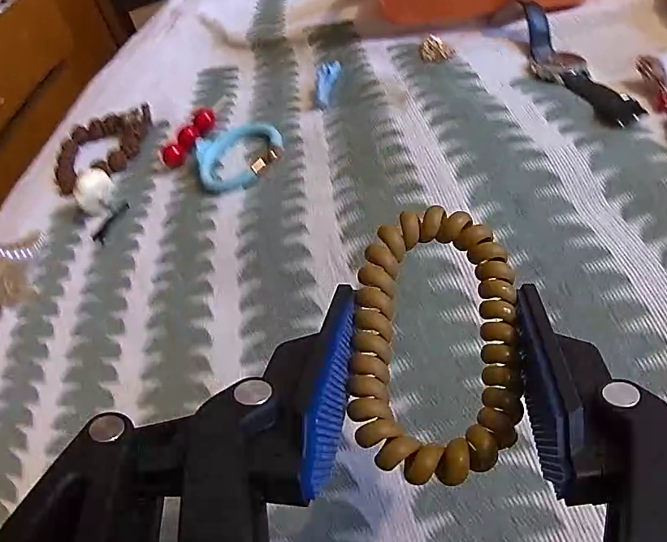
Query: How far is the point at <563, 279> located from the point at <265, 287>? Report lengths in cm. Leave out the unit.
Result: 14.3
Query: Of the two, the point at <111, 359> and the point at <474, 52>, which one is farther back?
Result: point at <474, 52>
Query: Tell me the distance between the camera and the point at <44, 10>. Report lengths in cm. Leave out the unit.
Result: 102.2
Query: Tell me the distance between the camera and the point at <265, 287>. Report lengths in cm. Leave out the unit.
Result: 25.5
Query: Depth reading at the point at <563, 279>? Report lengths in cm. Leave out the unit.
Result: 19.3
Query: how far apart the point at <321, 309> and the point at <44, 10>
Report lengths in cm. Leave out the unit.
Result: 127.5
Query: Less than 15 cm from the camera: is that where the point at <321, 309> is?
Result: Nope
